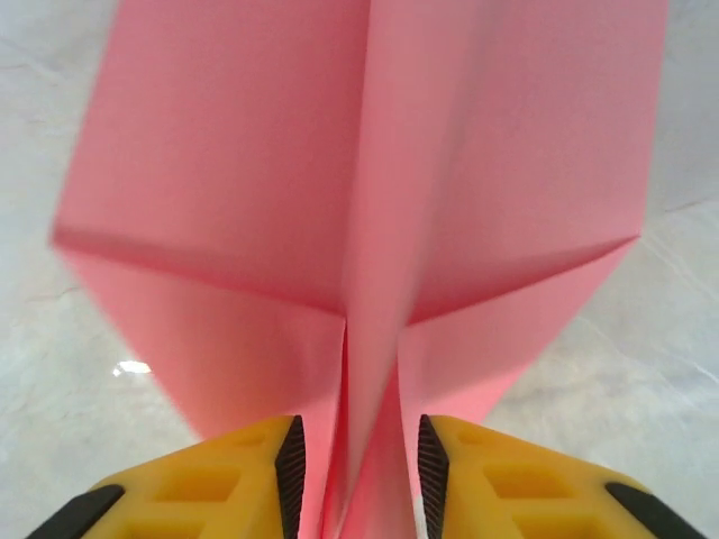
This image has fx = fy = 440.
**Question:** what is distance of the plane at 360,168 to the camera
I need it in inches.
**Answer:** ~3.4 inches

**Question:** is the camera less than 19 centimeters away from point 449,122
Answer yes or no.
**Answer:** Yes

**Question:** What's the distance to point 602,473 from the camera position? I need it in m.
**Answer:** ~0.064 meters

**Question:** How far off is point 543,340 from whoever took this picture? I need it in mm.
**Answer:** ~102 millimeters

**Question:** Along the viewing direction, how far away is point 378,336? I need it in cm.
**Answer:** ~10.0 centimeters

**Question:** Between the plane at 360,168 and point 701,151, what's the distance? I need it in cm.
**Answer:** ~6.7 centimeters

